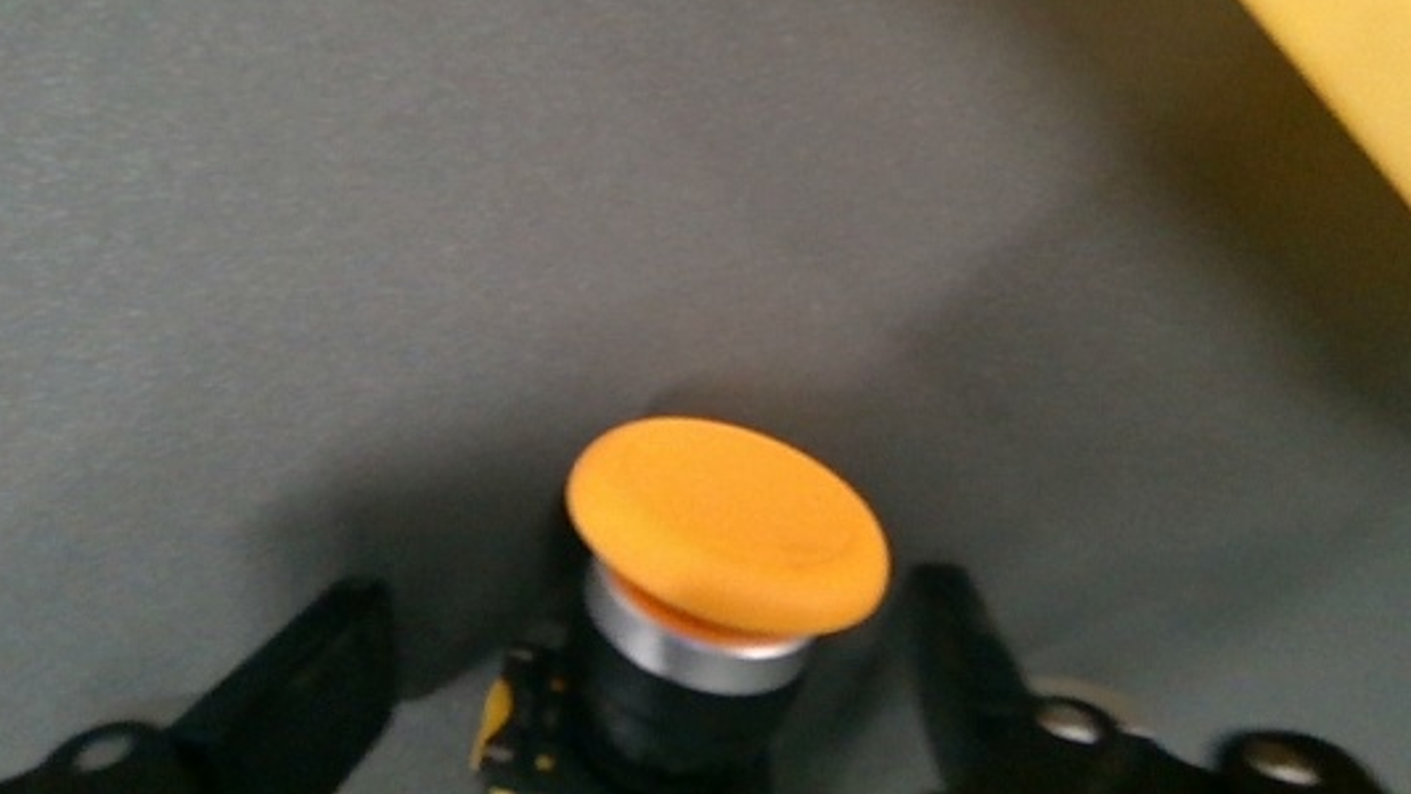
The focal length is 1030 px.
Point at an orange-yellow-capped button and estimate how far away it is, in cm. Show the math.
Position in the image: (724, 522)
Edge pixels: (577, 466), (882, 588)
Span in the image = √((882 - 577)² + (588 - 466)²) = 328 px
Real span ≈ 4.1 cm
Distance = focal length · real span / span in the image = 1030 · 4.1 / 328 = 12.9 cm
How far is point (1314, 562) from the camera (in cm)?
15.5
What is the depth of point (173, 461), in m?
0.140
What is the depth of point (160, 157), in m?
0.132
